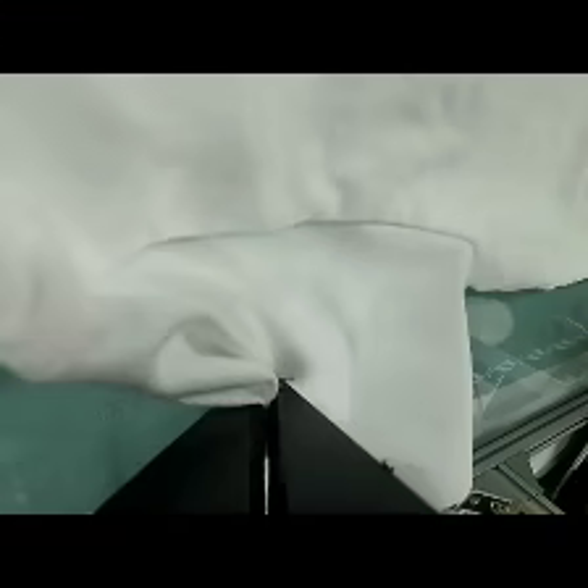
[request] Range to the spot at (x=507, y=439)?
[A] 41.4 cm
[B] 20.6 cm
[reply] A
